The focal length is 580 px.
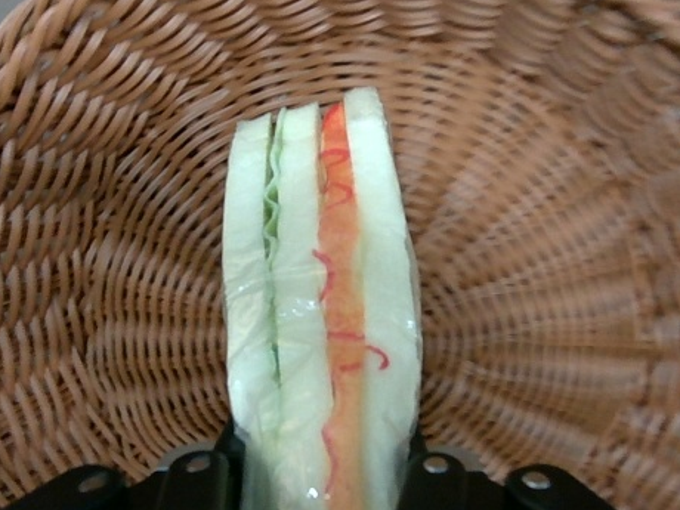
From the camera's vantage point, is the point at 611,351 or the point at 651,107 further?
the point at 611,351

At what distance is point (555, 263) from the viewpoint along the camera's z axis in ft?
0.675

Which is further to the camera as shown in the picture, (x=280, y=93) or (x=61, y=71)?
(x=280, y=93)

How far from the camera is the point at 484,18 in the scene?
0.177m

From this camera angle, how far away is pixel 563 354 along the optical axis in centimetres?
21.3

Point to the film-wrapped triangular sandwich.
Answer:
[323,346]

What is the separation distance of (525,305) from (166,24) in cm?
15.6

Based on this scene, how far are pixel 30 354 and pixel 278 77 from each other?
0.135 m

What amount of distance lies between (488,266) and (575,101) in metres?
0.065

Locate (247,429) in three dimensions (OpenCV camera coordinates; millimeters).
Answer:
(-21, 41, 136)

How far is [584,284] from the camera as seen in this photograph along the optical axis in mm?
207

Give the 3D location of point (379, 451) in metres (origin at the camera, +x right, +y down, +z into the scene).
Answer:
(0.009, 0.045, 0.132)

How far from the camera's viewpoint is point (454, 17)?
0.181m

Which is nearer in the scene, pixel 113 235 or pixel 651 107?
pixel 651 107

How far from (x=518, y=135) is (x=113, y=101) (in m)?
0.139

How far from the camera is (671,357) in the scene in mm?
205

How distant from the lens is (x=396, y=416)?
0.136 metres

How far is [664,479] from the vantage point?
203 millimetres
